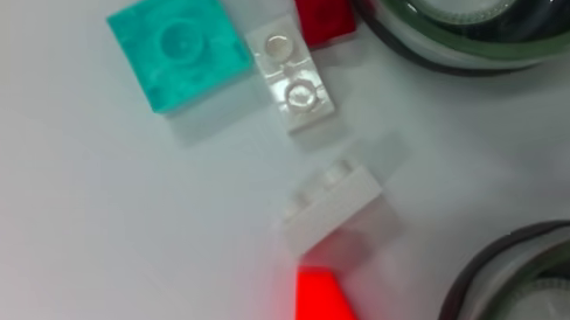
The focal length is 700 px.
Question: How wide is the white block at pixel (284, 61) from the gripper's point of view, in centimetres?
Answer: About 1.5 centimetres

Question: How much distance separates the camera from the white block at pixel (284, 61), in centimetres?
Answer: About 21.6 centimetres

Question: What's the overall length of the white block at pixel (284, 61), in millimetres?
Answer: About 33 millimetres

